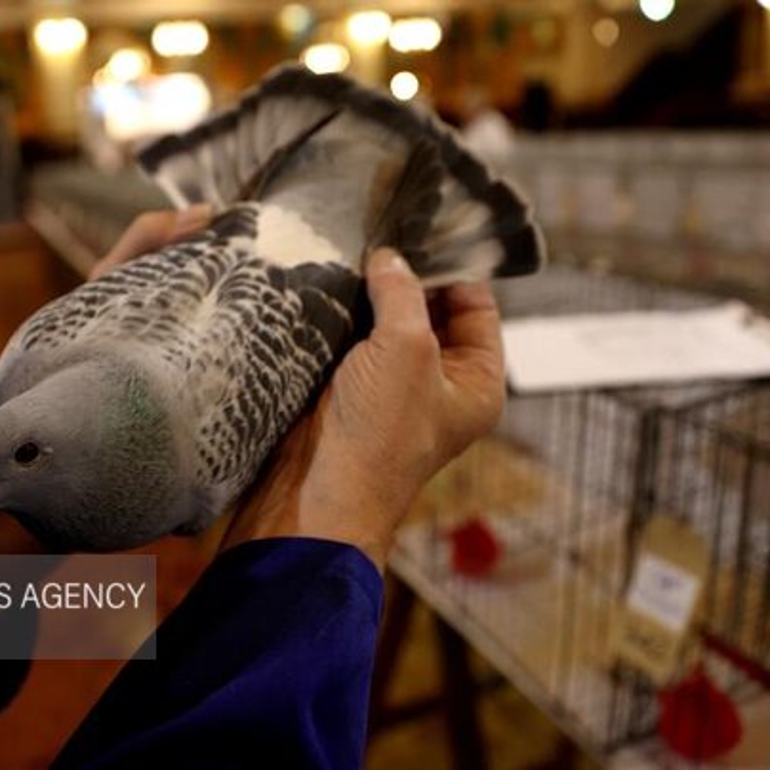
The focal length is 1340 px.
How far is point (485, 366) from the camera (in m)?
0.797
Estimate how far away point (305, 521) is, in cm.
70.3
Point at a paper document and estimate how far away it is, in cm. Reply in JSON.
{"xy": [652, 347], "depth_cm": 103.8}
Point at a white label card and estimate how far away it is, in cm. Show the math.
Position in the image: (664, 593)
Edge pixels: (639, 561), (688, 622)
Size in the image = sqrt((688 - 639)^2 + (622 - 561)^2) = 78 px
Physical size ≈ 5.6 cm
Distance from the camera = focal length * physical size / size in the image = 1340 * 5.6 / 78 = 96.2 cm
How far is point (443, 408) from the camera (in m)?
0.750
